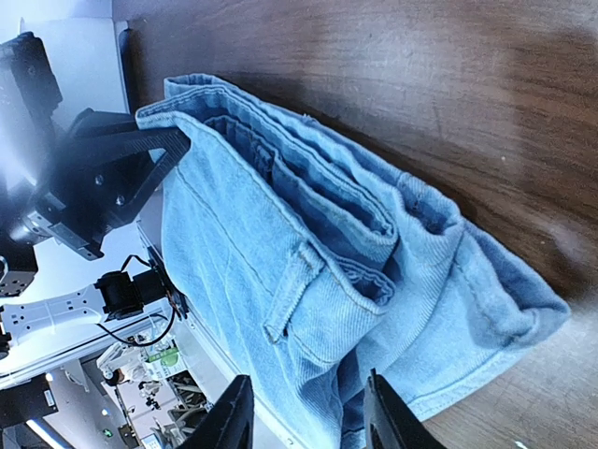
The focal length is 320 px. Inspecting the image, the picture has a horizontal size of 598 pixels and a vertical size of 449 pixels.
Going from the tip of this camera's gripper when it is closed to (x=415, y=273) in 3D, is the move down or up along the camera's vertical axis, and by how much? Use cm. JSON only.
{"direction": "up", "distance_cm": 3.7}

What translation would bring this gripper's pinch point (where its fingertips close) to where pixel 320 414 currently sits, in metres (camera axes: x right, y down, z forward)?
(0.007, 0.041, 0.046)

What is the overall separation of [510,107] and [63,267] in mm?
826

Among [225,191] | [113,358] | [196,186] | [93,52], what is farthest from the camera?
[113,358]

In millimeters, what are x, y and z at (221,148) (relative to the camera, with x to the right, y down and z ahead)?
(-39, -35, 145)

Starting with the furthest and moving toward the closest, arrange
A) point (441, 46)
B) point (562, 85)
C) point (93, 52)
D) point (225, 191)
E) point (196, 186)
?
point (93, 52)
point (196, 186)
point (225, 191)
point (441, 46)
point (562, 85)

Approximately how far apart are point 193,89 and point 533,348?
20.7 cm

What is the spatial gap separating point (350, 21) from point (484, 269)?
0.353ft

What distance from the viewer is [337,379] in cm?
17.1

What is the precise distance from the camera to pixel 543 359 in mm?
91

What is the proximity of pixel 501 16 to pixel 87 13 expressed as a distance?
755mm

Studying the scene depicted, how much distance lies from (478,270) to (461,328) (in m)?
0.027

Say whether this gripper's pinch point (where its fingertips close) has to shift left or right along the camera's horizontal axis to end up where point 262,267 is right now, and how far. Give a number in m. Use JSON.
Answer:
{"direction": "left", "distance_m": 0.020}

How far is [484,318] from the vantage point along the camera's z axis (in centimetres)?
8.6

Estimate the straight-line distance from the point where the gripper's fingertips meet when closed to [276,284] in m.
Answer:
0.053

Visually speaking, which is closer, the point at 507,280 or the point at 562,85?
the point at 562,85

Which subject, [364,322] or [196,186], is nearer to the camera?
[364,322]

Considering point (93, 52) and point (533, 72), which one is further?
point (93, 52)

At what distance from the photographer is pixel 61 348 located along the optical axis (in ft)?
2.121

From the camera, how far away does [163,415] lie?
307.5 centimetres

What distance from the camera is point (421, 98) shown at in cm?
10.3

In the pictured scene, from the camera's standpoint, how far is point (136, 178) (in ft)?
0.597

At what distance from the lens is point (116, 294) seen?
0.497 m

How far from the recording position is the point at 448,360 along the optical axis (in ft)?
0.364

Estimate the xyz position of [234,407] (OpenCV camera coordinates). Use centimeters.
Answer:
(-1.8, 4.8, 7.2)

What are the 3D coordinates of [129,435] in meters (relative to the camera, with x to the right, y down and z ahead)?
(-2.533, 3.094, 3.403)
